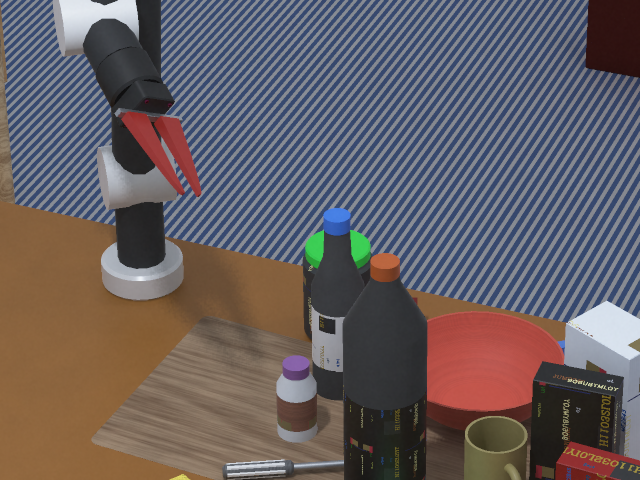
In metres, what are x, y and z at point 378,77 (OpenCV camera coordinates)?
(0.123, -0.342, 5.600)

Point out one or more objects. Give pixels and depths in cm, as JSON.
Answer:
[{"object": "bowl", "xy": [484, 366], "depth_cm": 306.8}]

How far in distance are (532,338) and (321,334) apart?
247 mm

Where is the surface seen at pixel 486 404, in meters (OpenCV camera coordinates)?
(0.189, 0.187, 3.020)

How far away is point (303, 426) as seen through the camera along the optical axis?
2.96 m

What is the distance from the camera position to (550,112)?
546.8cm

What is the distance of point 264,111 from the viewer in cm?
548.6

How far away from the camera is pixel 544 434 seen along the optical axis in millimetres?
2790

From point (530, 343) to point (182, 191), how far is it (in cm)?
49.3

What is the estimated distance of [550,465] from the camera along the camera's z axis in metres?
2.81

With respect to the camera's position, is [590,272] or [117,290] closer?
[117,290]

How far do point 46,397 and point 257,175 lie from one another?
225.3 centimetres

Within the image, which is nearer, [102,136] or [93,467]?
[93,467]

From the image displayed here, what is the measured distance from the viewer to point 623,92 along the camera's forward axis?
5533mm

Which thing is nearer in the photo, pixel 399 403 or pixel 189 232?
pixel 399 403

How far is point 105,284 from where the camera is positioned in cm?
322.8

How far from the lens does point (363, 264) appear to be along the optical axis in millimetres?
3074

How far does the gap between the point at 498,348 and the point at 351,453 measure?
0.32 m
